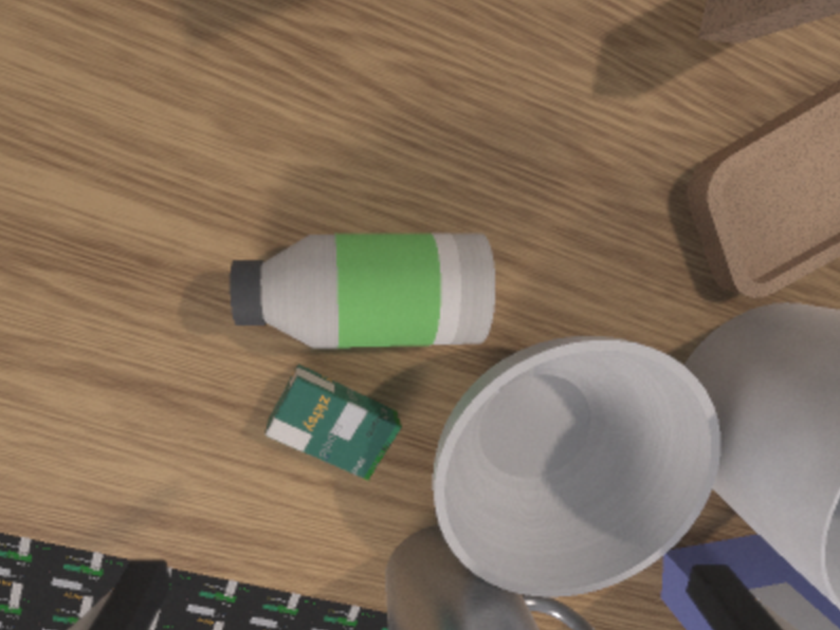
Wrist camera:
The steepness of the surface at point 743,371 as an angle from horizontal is 85°.
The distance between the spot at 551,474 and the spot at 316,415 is 6in.
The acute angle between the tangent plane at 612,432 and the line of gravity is 44°.
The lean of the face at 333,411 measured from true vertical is 89°.
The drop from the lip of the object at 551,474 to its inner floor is 2in.
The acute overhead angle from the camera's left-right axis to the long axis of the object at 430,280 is 2°.
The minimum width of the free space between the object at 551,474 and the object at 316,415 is 1in.
